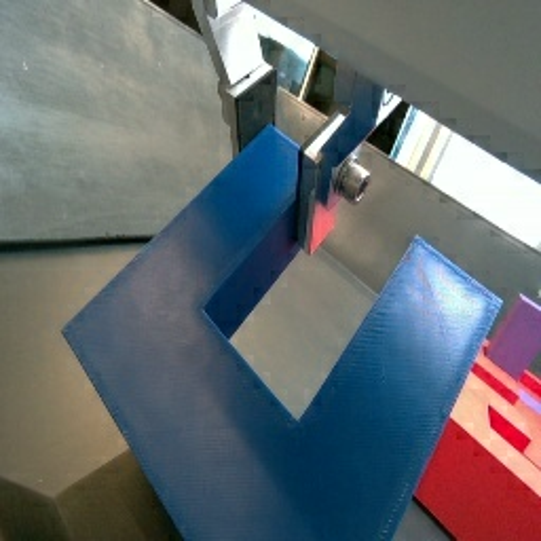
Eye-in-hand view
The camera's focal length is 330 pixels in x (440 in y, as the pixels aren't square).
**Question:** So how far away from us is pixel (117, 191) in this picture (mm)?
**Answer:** 291 millimetres

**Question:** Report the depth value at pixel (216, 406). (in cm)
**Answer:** 13.6 centimetres

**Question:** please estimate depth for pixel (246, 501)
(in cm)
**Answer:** 12.1 centimetres

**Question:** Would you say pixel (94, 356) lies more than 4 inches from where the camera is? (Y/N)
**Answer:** Y

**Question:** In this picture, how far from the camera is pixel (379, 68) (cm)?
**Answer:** 10.3 centimetres

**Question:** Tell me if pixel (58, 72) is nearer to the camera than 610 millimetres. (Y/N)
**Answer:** Y

